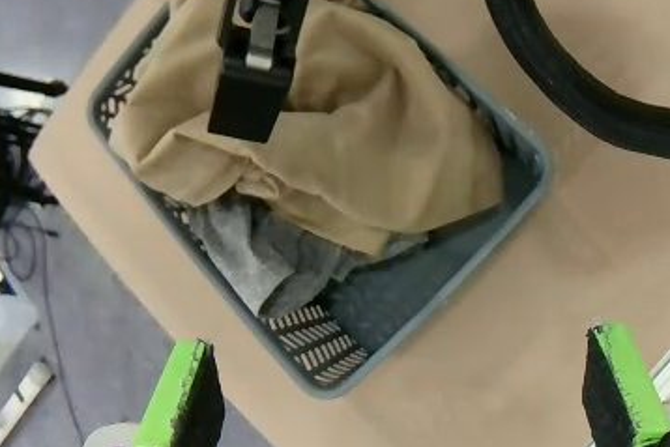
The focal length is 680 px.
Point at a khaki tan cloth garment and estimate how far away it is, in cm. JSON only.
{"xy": [378, 154], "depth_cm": 42.0}
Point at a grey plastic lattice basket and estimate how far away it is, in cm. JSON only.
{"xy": [328, 345], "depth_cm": 49.6}
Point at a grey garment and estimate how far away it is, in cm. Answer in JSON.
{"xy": [274, 262], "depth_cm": 45.2}
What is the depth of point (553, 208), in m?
0.522
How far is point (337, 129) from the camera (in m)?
0.410
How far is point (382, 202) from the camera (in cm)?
43.0
